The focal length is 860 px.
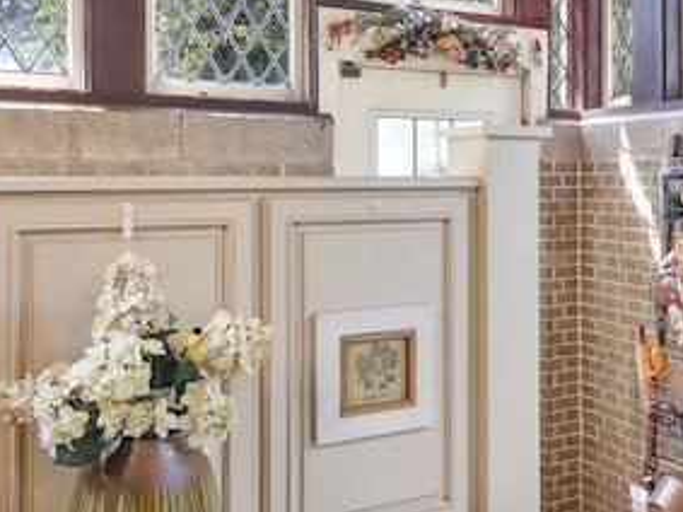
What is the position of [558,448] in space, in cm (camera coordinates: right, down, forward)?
(105, 92, 416)

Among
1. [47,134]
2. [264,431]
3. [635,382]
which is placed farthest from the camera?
[635,382]

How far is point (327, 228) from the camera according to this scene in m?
1.73

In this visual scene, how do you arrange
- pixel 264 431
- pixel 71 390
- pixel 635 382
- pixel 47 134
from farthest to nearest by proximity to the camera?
pixel 635 382
pixel 47 134
pixel 264 431
pixel 71 390

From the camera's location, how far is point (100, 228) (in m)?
1.58

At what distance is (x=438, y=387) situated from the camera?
1.85 m

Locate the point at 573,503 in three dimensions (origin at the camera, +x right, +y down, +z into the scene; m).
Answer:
(1.13, 1.19, 4.21)

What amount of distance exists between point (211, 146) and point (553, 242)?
1692 millimetres

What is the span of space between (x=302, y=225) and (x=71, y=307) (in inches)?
16.8

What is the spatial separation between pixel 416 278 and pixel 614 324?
239 cm

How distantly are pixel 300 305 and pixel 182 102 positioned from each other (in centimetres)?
186

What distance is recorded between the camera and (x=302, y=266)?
5.65 ft

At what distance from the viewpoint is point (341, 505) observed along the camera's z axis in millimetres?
1790

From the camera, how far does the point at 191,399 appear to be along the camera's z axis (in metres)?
1.39

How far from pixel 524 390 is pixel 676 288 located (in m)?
1.79

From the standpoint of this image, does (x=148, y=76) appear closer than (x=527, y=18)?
Yes

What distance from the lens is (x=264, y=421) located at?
1.71 m

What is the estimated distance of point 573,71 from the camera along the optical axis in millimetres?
4111

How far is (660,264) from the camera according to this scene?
11.6 feet

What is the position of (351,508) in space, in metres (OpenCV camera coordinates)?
(0.03, 0.50, 1.80)

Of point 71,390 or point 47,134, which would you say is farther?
point 47,134

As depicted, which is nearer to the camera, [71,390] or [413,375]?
[71,390]

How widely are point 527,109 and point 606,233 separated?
0.69 meters
